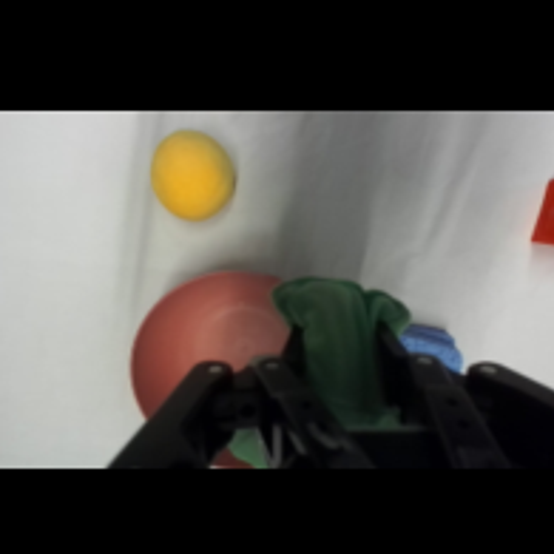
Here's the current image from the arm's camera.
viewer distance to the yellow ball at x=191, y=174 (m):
0.250
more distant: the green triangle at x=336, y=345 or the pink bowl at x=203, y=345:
pink bowl
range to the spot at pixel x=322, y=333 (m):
0.146
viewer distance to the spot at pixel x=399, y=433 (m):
0.083
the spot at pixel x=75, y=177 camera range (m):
0.310
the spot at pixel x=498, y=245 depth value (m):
0.321
